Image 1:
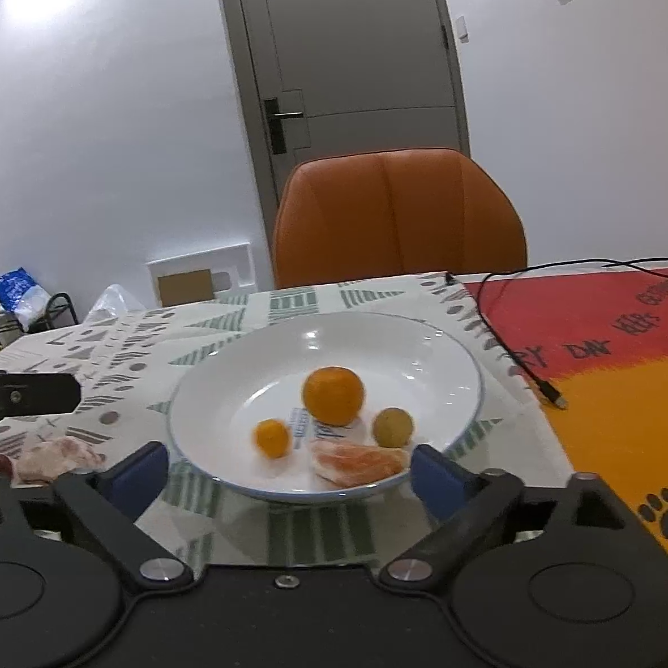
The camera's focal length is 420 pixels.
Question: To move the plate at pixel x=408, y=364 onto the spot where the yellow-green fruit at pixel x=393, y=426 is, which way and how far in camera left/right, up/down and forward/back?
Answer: 2.8 centimetres to the left; 3.4 centimetres down; 6.5 centimetres back

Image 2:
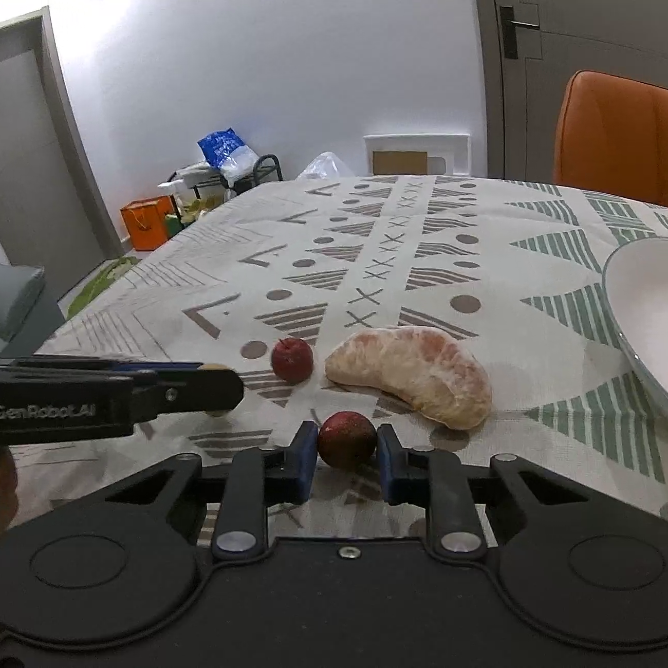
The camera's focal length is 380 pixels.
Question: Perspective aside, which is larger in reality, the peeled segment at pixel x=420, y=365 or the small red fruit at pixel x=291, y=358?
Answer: the peeled segment

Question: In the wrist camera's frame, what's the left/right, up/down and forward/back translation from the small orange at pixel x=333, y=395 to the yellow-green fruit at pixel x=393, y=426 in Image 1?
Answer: 3.4 centimetres to the right; 1.6 centimetres down; 2.6 centimetres back

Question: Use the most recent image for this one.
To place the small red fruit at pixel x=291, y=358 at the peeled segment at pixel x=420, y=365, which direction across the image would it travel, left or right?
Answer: right

